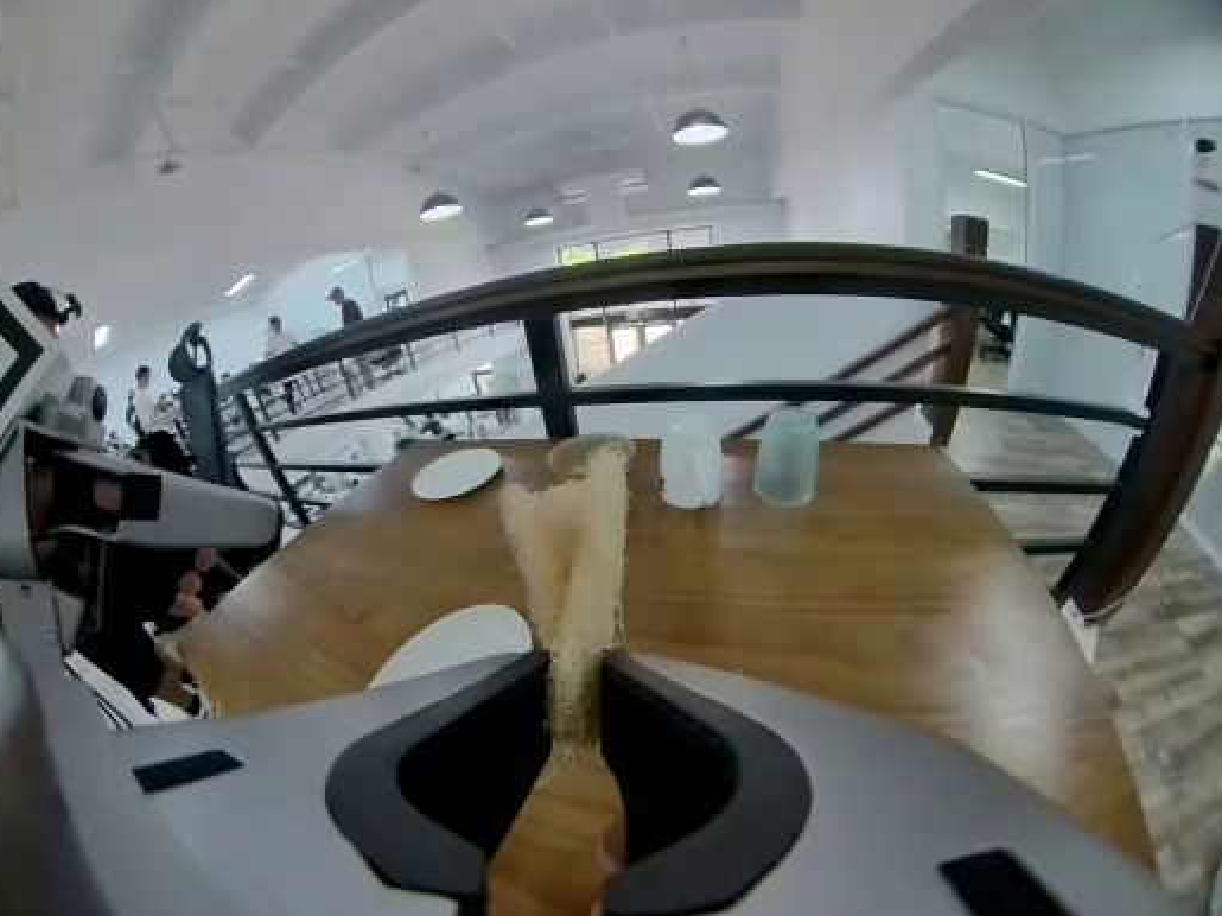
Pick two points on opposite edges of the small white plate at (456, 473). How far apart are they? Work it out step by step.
True size ≈ 15.1 cm
Edge pixels: (413, 491), (499, 457)
Apparent size = sqrt((499 - 413)^2 + (491 - 457)^2) = 92 px
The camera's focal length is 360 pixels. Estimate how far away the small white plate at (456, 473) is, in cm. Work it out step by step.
Depth = focal length * true size / apparent size = 360 * 15.1 / 92 = 59.1 cm
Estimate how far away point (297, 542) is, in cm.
48.7
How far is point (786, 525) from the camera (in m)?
0.364
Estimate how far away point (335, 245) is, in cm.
307.8
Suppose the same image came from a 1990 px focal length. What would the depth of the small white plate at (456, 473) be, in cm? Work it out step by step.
Depth = focal length * true size / apparent size = 1990 * 15.1 / 92 = 326.6 cm
